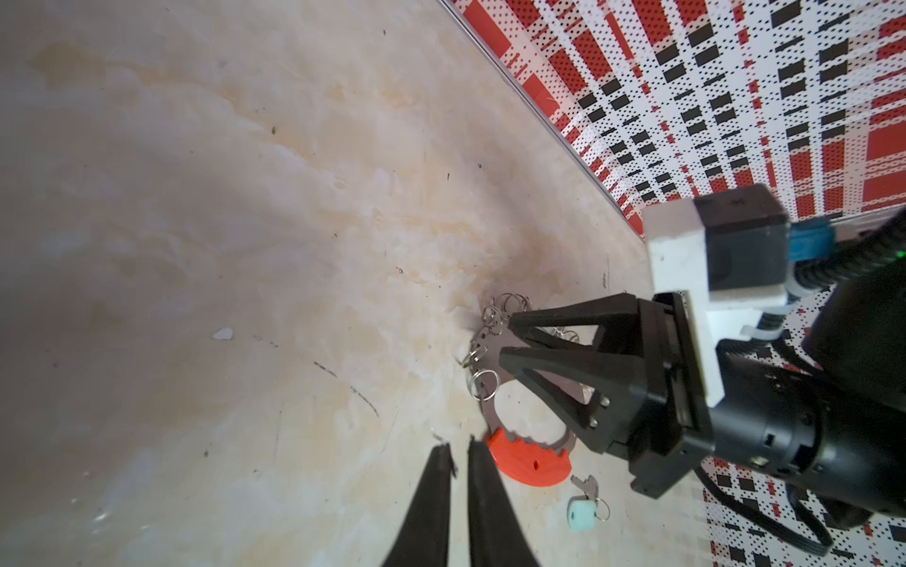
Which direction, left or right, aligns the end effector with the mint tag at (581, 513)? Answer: right
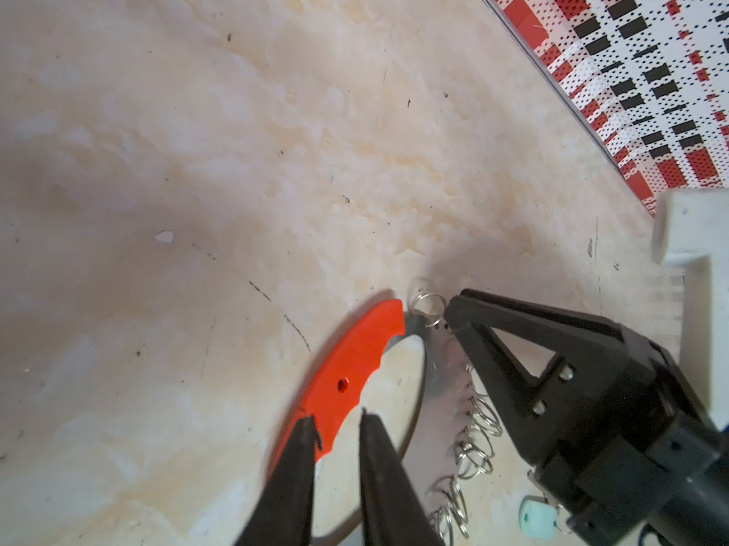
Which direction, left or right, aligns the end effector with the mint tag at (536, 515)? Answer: right
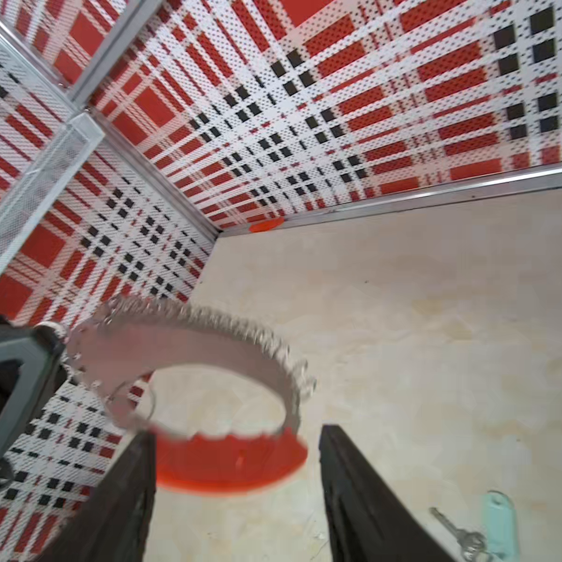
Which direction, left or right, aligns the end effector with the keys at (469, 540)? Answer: right
